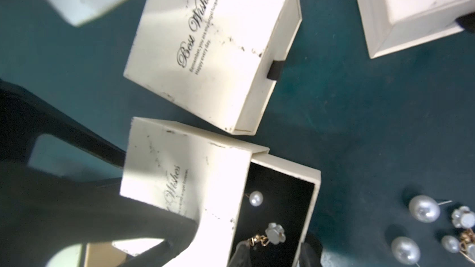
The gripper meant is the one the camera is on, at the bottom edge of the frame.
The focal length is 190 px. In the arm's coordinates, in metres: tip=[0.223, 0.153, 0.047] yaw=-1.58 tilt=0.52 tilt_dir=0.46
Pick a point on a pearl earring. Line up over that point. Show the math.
Pearl earring: at (423, 206)
Going straight down, the gripper lands at: (278, 233)
Offset right in the image ≈ 0.081 m
Offset up in the image ≈ 0.022 m
Image right, in the arm's axes = (cos(yaw), sin(yaw)) = (cos(-1.58), sin(-1.58)) = (-0.009, -1.000)
Image up, in the arm's axes = (-sin(yaw), cos(yaw)) = (1.000, -0.009)
Move = offset right · image right + offset up · image up = 0.081 · (-0.009, -1.000) + 0.022 · (1.000, -0.009) = (0.021, -0.081) m
Target = tip + move = (0.223, 0.153) + (0.021, -0.081) = (0.244, 0.072) m
Distance to move = √(0.021² + (-0.081)²) = 0.084 m
Lined up before the move (within 0.02 m)? 0.084 ≥ 0.02, so no
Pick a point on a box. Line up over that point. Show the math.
Box: at (214, 31)
Going straight down, the gripper lands at: (278, 233)
Offset right in the image ≈ -0.029 m
Offset up in the image ≈ 0.110 m
Image right, in the arm's axes = (cos(yaw), sin(yaw)) = (cos(-1.58), sin(-1.58)) = (-0.009, -1.000)
Image up, in the arm's axes = (-sin(yaw), cos(yaw)) = (1.000, -0.009)
Move = offset right · image right + offset up · image up = -0.029 · (-0.009, -1.000) + 0.110 · (1.000, -0.009) = (0.110, 0.028) m
Target = tip + move = (0.223, 0.153) + (0.110, 0.028) = (0.333, 0.181) m
Distance to move = √(0.110² + 0.028²) = 0.114 m
Lined up before the move (within 0.02 m)? 0.114 ≥ 0.02, so no
